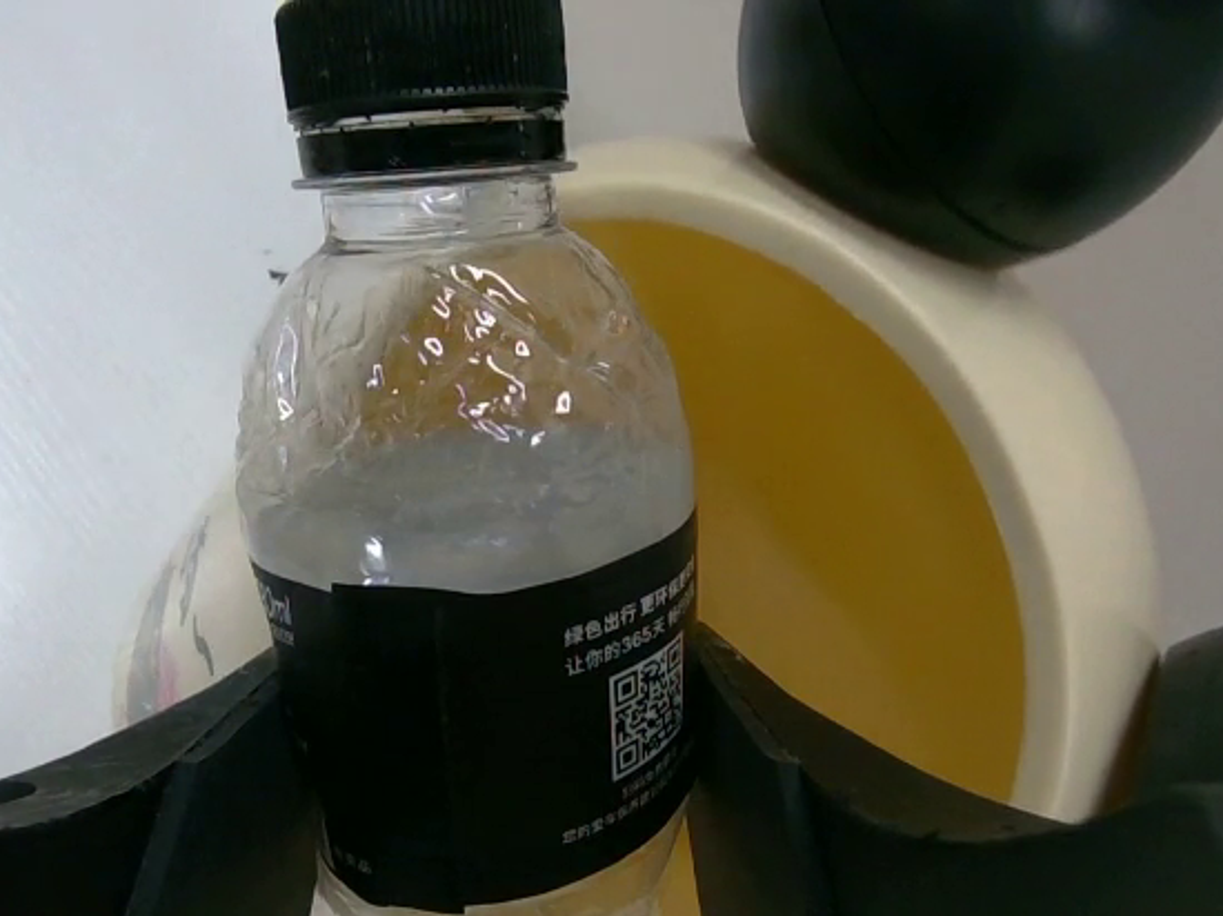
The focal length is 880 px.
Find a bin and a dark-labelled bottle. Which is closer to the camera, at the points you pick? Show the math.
Bin: pixel (1081, 556), depth ≈ 13.3 cm
Dark-labelled bottle: pixel (459, 512), depth ≈ 9.5 cm
Depths: 9.5 < 13.3
Closer: dark-labelled bottle
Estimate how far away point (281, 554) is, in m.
0.10
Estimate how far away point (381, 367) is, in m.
0.10
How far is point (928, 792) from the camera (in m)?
0.08
